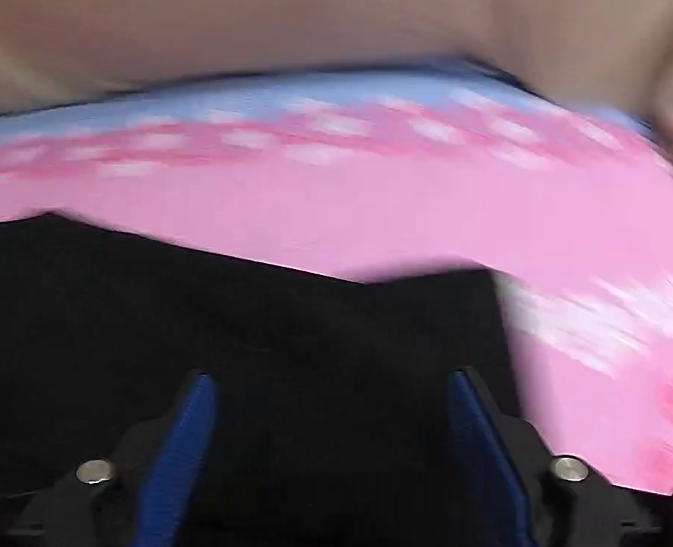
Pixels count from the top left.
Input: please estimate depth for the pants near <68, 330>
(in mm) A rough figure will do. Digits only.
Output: 233
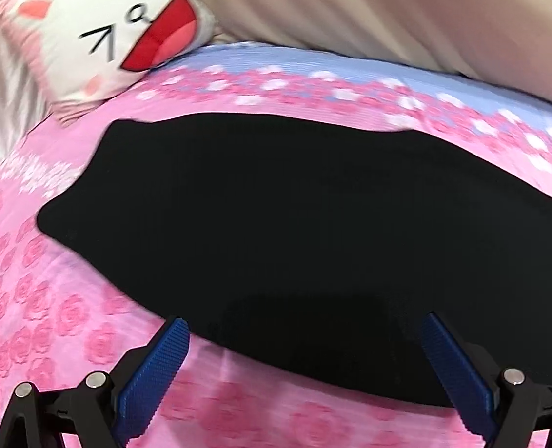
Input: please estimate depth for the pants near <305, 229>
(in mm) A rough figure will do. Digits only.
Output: 200
